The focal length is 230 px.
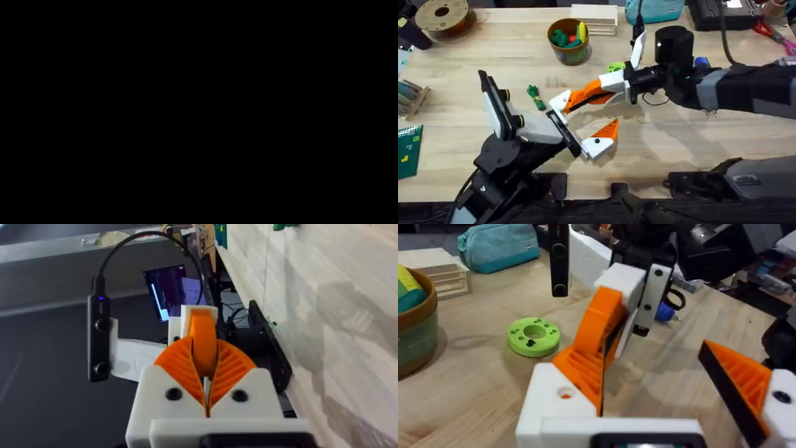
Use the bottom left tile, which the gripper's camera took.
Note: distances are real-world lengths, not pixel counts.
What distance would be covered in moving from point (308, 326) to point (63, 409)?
2.286m

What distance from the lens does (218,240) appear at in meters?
0.722

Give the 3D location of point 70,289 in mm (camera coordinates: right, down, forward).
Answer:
(-1839, -595, 3185)

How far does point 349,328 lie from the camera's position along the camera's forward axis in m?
0.231

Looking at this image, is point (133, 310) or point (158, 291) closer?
point (158, 291)

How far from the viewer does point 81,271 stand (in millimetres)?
3069

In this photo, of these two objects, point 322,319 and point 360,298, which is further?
point 322,319

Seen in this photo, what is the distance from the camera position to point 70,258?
297.5cm

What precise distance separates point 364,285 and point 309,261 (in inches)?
3.52

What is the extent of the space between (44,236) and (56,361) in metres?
2.097

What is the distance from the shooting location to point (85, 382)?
87.04 inches

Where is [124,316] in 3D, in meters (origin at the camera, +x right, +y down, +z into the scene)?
(-0.995, -0.210, 2.937)

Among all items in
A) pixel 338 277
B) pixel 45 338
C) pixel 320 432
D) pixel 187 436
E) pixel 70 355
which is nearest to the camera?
pixel 187 436

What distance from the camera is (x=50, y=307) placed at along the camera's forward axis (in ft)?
10.503

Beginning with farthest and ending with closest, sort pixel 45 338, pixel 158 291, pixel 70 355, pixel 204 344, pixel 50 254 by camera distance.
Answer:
pixel 50 254, pixel 45 338, pixel 70 355, pixel 158 291, pixel 204 344

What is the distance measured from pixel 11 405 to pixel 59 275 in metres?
1.775

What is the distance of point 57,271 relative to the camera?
3.042 meters

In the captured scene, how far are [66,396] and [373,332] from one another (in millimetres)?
2437

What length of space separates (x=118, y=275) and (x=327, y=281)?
3.321 m

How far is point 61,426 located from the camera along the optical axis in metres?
1.890

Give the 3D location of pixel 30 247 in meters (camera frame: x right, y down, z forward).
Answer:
(-2.368, -1.179, 3.133)

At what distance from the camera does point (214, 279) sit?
3.067 ft
